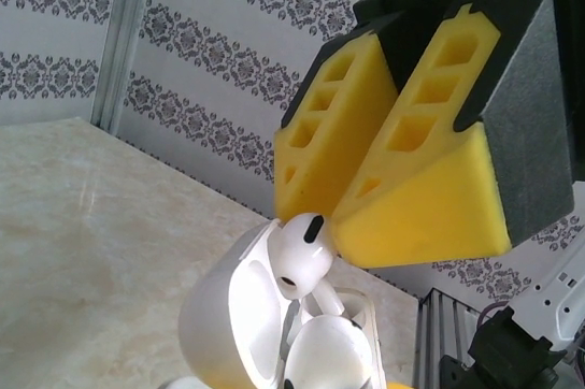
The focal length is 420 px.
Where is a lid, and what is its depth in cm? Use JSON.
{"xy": [234, 308], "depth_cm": 7.2}
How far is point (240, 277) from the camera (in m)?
0.078
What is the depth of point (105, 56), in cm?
77.6
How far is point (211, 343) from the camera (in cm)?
7.1
